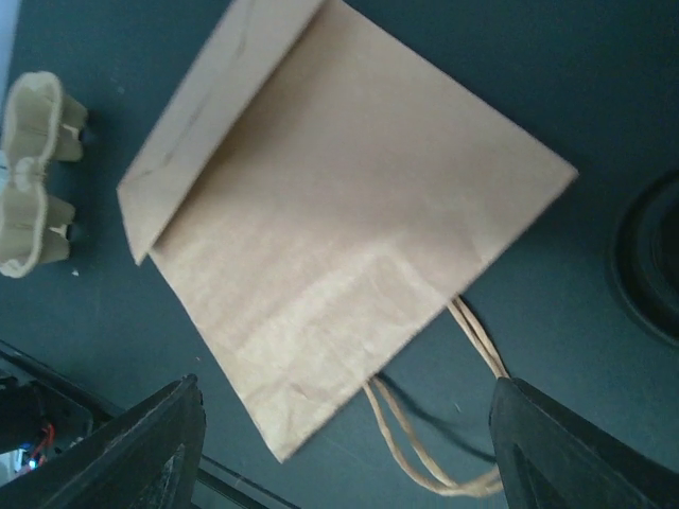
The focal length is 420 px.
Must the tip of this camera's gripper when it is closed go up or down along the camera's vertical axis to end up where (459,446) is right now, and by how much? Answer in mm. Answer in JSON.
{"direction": "down", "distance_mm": 77}

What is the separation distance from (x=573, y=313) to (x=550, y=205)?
0.194ft

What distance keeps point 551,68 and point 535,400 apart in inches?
8.62

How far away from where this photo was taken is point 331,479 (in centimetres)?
27.6

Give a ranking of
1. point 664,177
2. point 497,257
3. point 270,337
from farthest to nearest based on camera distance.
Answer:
point 270,337 → point 497,257 → point 664,177

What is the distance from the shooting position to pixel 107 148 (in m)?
0.435

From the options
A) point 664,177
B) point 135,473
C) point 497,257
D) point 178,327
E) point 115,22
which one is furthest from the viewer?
point 115,22

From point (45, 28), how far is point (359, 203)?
0.527 metres

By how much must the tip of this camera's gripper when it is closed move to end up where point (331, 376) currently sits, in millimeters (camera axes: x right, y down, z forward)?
(-5, 49, 186)

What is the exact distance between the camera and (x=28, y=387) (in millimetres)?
430

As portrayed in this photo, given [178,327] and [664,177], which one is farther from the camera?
[178,327]

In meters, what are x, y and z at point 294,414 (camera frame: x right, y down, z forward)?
(-0.029, 0.112, 0.293)

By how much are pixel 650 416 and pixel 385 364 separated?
0.450ft

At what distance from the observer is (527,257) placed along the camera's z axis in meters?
0.229

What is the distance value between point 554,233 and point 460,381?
98 millimetres

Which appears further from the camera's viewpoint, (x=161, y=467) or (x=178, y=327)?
(x=178, y=327)

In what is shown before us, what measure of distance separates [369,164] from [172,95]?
227mm

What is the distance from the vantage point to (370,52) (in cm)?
28.8

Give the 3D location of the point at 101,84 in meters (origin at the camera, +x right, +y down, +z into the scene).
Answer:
(-0.257, -0.189, 0.452)

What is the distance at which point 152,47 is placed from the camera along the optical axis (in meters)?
0.413

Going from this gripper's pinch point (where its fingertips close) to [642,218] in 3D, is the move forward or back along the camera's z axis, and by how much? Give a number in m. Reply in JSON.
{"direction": "forward", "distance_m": 0.078}

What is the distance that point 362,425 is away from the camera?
10.59 inches

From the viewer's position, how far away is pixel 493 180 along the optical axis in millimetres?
241

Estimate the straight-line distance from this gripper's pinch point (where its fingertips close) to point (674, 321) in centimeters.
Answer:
14.9

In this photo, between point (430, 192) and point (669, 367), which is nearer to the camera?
point (669, 367)

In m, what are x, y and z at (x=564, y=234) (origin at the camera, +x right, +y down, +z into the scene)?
(0.123, -0.011, 0.221)

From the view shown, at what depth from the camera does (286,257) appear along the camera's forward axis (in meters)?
0.309
